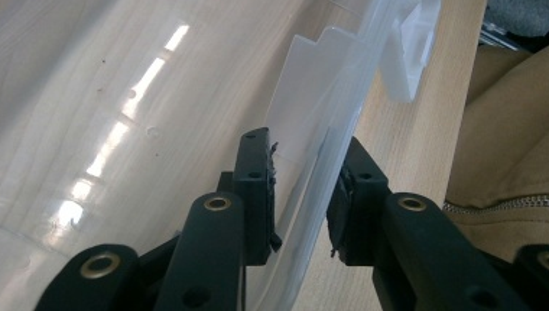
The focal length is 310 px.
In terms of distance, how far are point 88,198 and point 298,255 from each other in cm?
12.3

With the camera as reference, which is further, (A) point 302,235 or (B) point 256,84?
(B) point 256,84

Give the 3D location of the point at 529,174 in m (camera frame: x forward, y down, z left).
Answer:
(0.175, 0.011, -0.143)

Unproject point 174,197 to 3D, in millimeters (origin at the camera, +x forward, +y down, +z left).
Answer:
(162, 22, 52)

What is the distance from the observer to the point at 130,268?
0.058m

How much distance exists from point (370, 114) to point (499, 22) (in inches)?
52.64

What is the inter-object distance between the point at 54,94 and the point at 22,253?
82mm

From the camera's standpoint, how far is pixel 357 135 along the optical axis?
7.64 inches

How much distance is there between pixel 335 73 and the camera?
84 mm

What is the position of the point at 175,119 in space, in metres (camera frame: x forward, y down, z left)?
(0.176, -0.020, 0.055)

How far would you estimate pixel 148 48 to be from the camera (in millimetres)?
186

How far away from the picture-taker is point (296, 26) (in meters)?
0.211

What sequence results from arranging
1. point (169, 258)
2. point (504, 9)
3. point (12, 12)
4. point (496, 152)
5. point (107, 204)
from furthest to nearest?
point (504, 9) > point (496, 152) > point (12, 12) > point (107, 204) > point (169, 258)

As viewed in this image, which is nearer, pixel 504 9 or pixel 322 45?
pixel 322 45

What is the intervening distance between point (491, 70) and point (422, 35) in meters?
0.159

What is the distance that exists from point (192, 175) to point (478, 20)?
0.810ft

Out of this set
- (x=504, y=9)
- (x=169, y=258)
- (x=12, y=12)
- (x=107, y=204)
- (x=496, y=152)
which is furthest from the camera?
(x=504, y=9)

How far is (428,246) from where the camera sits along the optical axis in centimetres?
6.0

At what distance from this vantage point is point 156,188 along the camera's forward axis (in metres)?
0.162

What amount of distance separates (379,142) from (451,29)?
11.9cm

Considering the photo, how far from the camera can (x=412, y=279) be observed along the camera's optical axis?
0.196 ft

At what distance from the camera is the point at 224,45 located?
196 mm

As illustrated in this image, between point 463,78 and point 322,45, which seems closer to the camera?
point 322,45
